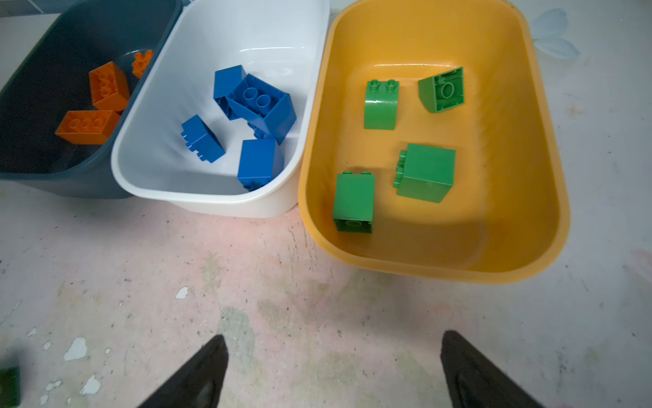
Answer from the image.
1. How much higher or lower than the tool line is the blue lego near (202,142), as seen by the wrist camera?
0.043 m up
2. How far must the fingertips go to be at the yellow container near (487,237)?
0.169 m
3. The white tub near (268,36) — how far ahead of the fingertips along the approach axis?
0.292 m
